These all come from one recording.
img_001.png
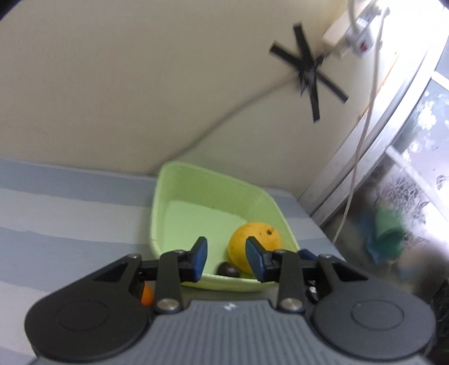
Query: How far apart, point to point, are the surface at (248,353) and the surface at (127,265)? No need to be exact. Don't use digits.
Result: three inches
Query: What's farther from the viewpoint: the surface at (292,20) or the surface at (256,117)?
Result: the surface at (256,117)
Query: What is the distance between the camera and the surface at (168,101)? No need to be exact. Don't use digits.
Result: nine inches
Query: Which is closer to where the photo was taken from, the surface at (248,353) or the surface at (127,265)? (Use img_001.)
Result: the surface at (248,353)
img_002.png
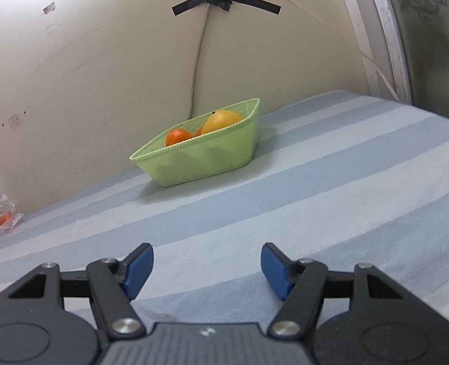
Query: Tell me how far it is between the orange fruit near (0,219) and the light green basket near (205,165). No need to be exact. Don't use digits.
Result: twenty-one inches
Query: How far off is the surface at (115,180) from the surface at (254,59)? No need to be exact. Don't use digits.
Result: fourteen inches
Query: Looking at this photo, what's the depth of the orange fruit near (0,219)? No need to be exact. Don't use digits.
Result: eighteen inches
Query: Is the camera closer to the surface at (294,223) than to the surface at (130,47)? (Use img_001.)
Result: nope
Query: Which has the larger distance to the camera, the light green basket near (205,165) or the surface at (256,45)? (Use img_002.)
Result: the surface at (256,45)
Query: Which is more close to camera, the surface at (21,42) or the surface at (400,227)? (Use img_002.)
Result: the surface at (400,227)
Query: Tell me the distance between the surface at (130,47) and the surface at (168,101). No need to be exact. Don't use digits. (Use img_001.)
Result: three inches
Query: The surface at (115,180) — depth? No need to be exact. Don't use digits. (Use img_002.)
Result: nineteen inches
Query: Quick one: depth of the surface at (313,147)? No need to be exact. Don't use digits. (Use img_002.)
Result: eleven inches
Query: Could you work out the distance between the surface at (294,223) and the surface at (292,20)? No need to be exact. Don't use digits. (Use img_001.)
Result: fourteen inches
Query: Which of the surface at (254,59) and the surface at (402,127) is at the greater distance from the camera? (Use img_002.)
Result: the surface at (254,59)
